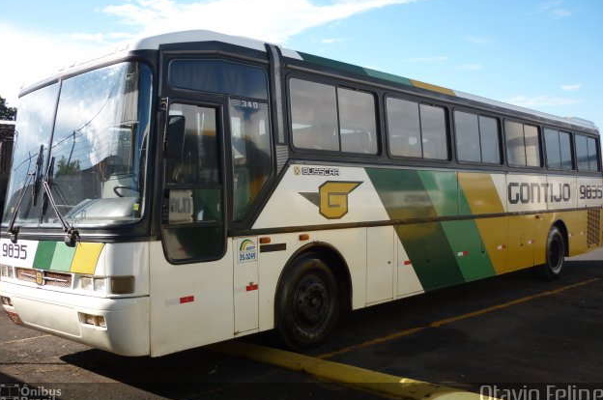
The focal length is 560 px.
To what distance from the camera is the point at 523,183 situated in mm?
10547

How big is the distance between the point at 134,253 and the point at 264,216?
1.54 metres

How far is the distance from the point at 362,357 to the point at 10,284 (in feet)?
12.3

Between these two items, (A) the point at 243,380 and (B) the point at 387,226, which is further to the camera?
(B) the point at 387,226

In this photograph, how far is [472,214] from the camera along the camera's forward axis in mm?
9106

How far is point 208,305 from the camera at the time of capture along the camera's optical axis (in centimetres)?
519

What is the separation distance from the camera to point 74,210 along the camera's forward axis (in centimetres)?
511

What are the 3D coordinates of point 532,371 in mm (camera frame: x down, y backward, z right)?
(1731, -5656, 2335)

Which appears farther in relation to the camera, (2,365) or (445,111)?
(445,111)

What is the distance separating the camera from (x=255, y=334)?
6725mm

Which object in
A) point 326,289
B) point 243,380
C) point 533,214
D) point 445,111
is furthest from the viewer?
point 533,214

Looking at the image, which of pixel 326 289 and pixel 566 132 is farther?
pixel 566 132

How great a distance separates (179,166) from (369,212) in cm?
288

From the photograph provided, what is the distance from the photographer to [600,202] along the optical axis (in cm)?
1389

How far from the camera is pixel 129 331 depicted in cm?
462

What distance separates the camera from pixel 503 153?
1012cm

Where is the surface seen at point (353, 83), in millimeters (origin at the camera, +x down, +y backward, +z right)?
(-1487, -7161, 660)

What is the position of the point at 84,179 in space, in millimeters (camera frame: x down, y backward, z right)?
(-189, -5103, -1976)

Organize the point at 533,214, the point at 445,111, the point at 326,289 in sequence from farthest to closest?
1. the point at 533,214
2. the point at 445,111
3. the point at 326,289

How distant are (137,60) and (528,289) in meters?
8.61

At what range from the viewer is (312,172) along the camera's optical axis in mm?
6400

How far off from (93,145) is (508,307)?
6764 mm

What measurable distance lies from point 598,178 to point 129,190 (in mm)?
12459
